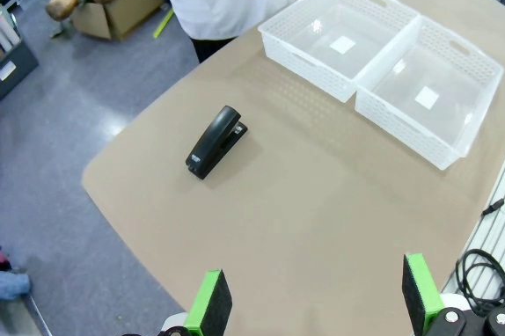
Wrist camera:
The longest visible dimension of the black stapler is 12 cm.
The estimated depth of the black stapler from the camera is 49 cm.
